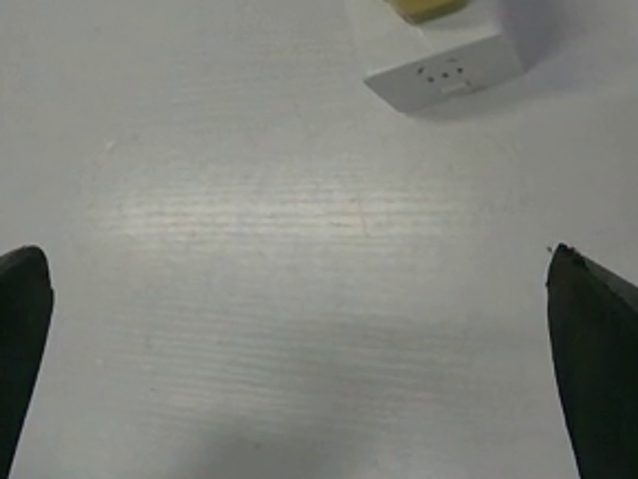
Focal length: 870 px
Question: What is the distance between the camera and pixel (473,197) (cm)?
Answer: Approximately 37.7 cm

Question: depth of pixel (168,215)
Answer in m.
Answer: Approximately 0.431 m

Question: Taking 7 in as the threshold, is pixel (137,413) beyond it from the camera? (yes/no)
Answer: Yes

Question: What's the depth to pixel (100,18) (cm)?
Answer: Approximately 45.8 cm

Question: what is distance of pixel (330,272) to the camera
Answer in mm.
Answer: Approximately 397 mm

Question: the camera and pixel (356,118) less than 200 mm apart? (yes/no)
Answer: No

